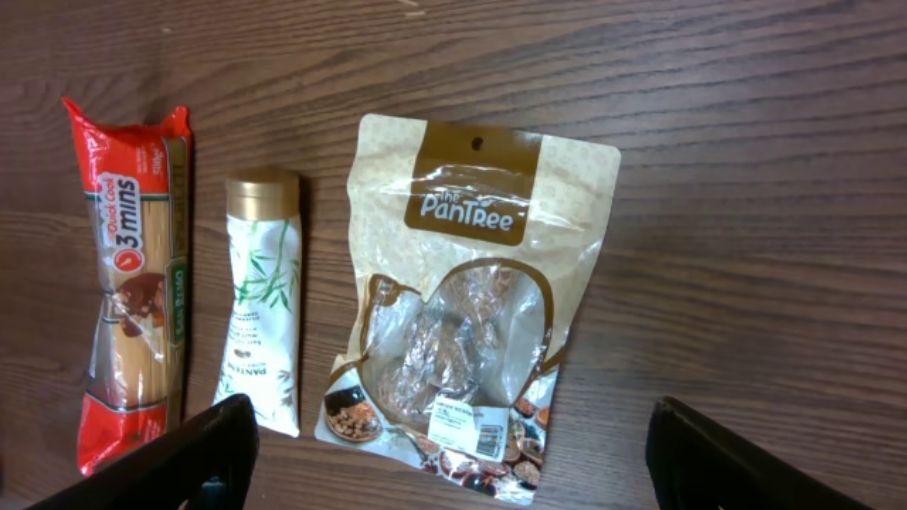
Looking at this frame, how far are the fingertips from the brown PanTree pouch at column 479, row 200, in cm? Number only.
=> 18.2
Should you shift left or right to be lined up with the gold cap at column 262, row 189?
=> left
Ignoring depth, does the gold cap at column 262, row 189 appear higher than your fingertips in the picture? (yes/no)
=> yes
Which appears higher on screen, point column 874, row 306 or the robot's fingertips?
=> point column 874, row 306
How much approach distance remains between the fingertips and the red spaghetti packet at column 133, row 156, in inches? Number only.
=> 10.1
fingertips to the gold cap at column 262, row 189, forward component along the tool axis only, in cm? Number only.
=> 21.4
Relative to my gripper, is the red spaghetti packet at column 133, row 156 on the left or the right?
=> left
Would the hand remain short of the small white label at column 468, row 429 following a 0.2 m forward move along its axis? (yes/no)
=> no
